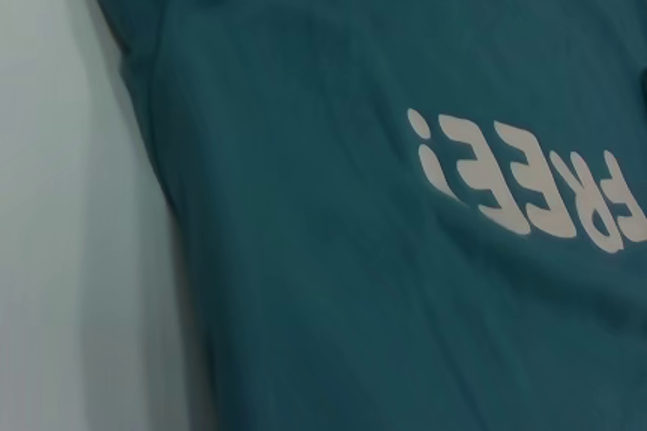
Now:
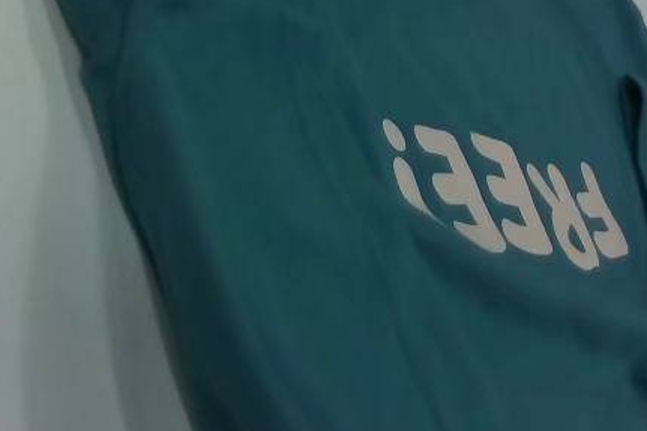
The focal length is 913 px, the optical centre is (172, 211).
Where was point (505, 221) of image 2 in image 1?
[529, 205]
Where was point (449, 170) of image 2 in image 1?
[473, 157]
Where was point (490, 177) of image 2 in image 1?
[513, 164]
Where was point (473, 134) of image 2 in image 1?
[497, 123]
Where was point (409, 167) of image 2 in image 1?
[433, 154]
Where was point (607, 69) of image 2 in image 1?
[629, 62]
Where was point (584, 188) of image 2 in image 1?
[608, 175]
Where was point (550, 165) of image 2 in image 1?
[573, 153]
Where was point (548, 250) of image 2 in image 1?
[572, 233]
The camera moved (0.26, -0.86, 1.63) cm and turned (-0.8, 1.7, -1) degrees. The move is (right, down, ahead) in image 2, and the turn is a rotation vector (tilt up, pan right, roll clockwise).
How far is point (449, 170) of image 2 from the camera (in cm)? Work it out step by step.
In image 1: (473, 157)
Lens distortion: small
Without the rotation = (473, 157) rotated by (0.8, -1.7, 1) degrees = (444, 150)
Parallax in y = 150 - 170 = -20 px
Pixels from centre = 150 - 211 = -61 px
Depth = (focal length * move down - pixels from centre * move ahead) / parallax = (913 * (-0.86) - (-61) * 1.63) / (-20) = (-785.18 - (-99.43)) / (-20) = -685.75 / (-20) = 34.3 cm
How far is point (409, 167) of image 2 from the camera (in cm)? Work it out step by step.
In image 1: (433, 154)
Lens distortion: small
Without the rotation = (433, 154) rotated by (0.8, -1.7, 1) degrees = (405, 146)
Parallax in y = 146 - 167 = -21 px
Pixels from centre = 146 - 211 = -65 px
Depth = (focal length * move down - pixels from centre * move ahead) / parallax = (913 * (-0.86) - (-65) * 1.63) / (-21) = (-785.18 - (-105.95)) / (-21) = -679.23 / (-21) = 32.3 cm
